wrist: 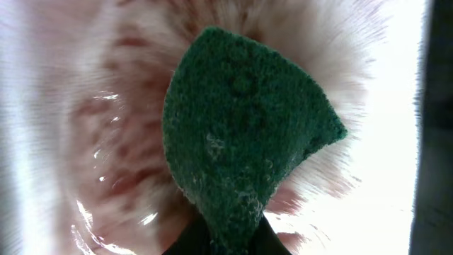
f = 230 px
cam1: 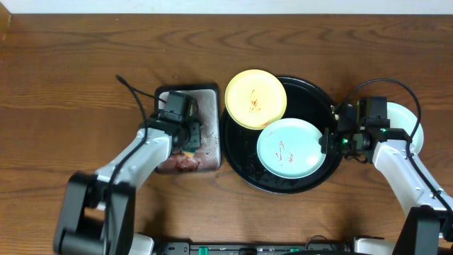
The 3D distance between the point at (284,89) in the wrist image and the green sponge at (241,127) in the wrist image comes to 2.0 centimetres.
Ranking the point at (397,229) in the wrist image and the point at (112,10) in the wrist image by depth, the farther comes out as the point at (397,229) in the wrist image.
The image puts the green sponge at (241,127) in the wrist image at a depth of 7.2 centimetres.
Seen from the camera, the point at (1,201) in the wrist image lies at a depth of 10.0 centimetres.
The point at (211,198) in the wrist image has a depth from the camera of 7.3 centimetres.
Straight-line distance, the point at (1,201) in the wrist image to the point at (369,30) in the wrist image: 17.8 centimetres.
